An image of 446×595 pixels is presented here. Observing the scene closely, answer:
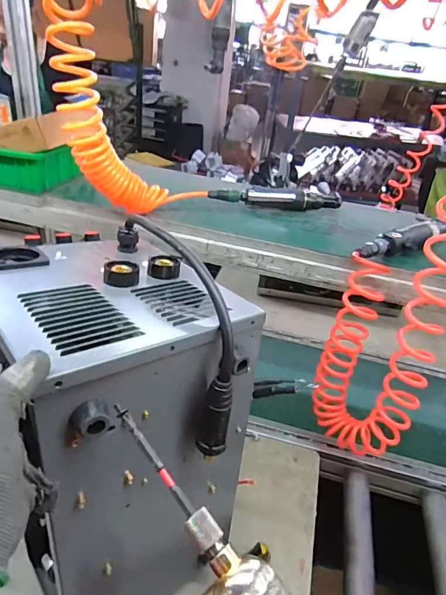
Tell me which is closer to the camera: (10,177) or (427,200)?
(10,177)

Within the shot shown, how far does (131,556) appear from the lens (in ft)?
1.87

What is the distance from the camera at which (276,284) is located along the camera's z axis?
1.30 metres

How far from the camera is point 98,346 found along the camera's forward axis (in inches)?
13.60

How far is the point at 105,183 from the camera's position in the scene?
2.085 ft

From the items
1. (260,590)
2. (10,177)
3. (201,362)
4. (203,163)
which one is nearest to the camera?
(260,590)

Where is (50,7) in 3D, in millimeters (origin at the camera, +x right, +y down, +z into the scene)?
(-210, -352, 512)

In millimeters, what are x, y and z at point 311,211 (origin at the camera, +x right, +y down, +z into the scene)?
(178, -172, 844)

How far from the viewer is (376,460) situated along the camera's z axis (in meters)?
0.83

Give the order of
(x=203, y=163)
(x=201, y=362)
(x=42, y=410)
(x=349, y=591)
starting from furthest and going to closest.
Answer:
(x=203, y=163)
(x=349, y=591)
(x=201, y=362)
(x=42, y=410)

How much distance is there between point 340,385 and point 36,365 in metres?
0.59

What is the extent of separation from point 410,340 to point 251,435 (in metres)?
0.65

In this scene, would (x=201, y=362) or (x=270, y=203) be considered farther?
(x=270, y=203)

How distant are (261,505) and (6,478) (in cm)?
56.1

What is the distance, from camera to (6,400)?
271mm

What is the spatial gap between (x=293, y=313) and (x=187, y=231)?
58.2 cm

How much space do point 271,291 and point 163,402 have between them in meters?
0.95

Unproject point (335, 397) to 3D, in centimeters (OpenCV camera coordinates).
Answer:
(20.7, 18.3, 77.5)

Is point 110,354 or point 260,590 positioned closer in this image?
point 260,590

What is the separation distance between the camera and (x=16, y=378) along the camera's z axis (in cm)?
28.0

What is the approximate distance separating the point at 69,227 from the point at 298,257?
42.2cm

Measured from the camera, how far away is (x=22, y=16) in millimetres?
887

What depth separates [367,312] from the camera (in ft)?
2.16
